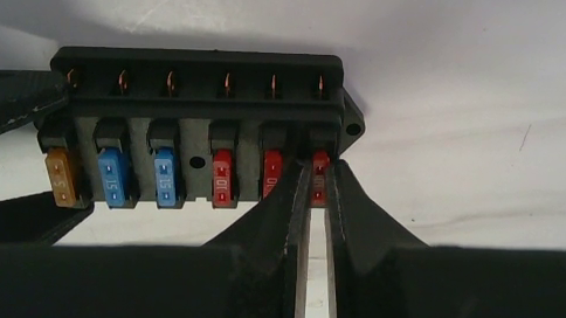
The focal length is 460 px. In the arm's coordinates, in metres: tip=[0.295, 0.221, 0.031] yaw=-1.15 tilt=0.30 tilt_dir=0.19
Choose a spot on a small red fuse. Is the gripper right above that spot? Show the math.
Small red fuse: at (321, 159)
Going straight down, the gripper lands at: (305, 118)
Gap right in the picture: about 0.004 m
Gap up in the picture: about 0.004 m
Picture right, in the arm's axes = (cos(yaw), sin(yaw)) = (cos(-1.15), sin(-1.15)) = (0.408, -0.913)
Picture up, in the arm's axes = (-sin(yaw), cos(yaw)) = (0.913, 0.408)
Move = gap right * picture right + gap up * picture up = 0.004 * (0.408, -0.913) + 0.004 * (0.913, 0.408) = (0.005, -0.002) m
Target = tip + move = (0.295, 0.221) + (0.005, -0.002) = (0.300, 0.219) m
Distance to move = sqrt(0.005^2 + (-0.002)^2) = 0.005 m
Lined up (within 0.02 m)? 0.005 < 0.02, so yes
